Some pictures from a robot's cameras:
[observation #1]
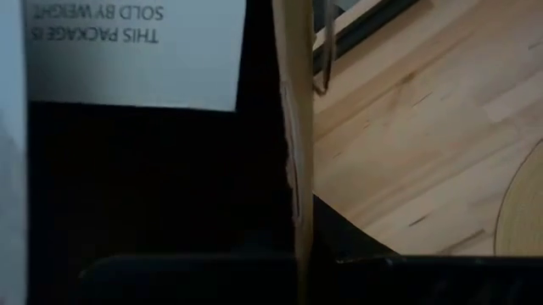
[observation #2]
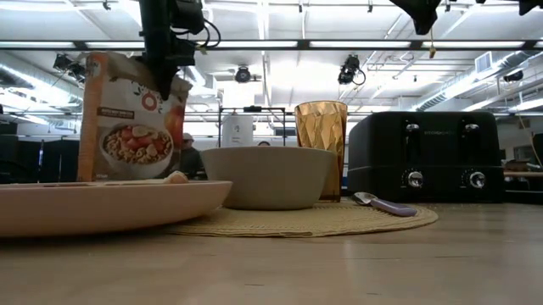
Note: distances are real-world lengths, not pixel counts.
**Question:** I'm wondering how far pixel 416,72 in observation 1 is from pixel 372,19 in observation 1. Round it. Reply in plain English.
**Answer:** Around 8 cm, point to point.

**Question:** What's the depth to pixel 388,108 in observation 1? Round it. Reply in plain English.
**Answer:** Depth: 30 cm.

